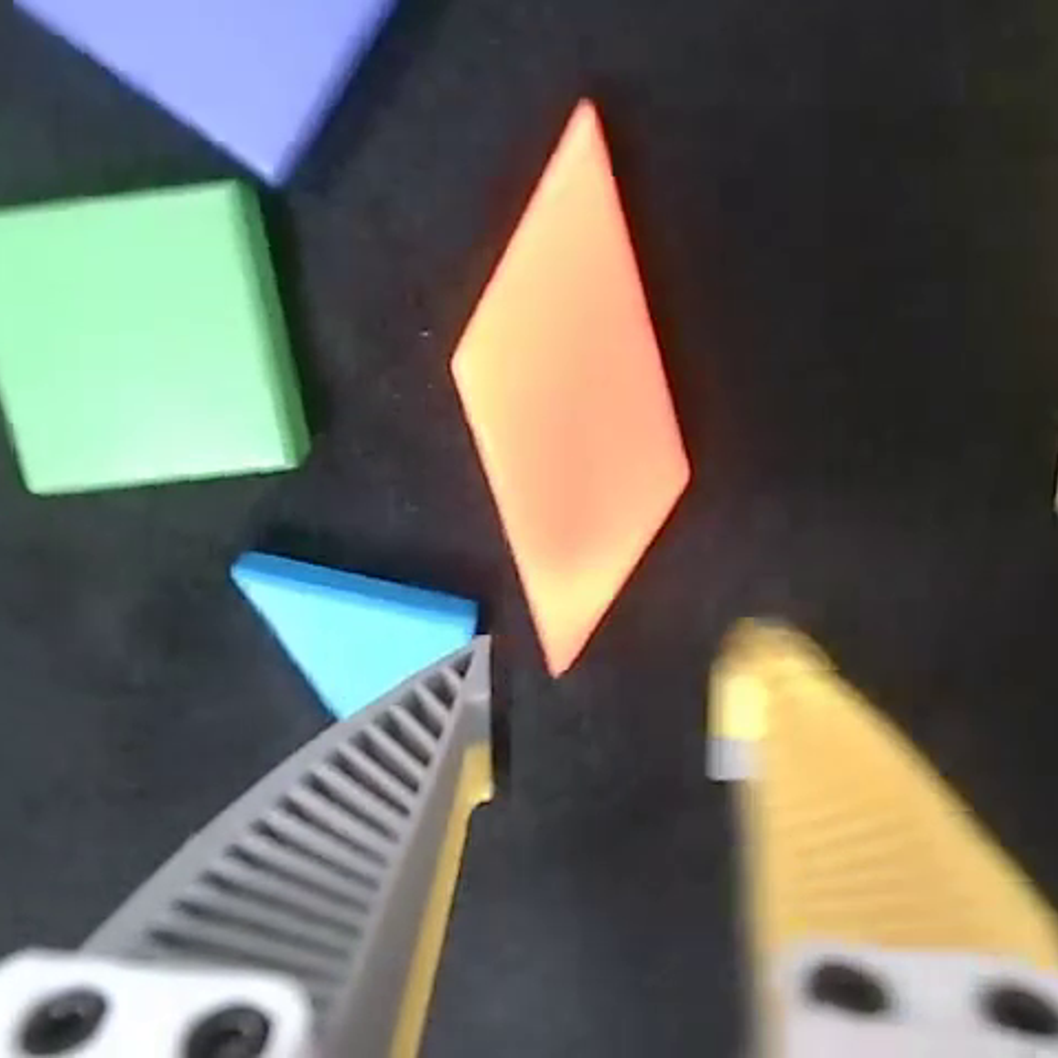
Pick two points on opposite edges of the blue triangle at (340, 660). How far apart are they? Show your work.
Physical size ≈ 2.0 cm
Endpoints: (330, 710), (359, 577)
Apparent size = √((359 − 330)² + (710 − 577)²) = 136 px
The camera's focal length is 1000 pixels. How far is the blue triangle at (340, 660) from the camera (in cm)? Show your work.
Distance = focal length × physical size / apparent size = 1000 × 2.0 / 136 = 14.7 cm
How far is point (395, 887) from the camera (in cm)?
8.6
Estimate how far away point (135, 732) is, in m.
0.153
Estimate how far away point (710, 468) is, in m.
0.138
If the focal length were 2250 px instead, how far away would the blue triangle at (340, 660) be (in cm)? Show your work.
Distance = focal length × physical size / apparent size = 2250 × 2.0 / 136 = 33.1 cm
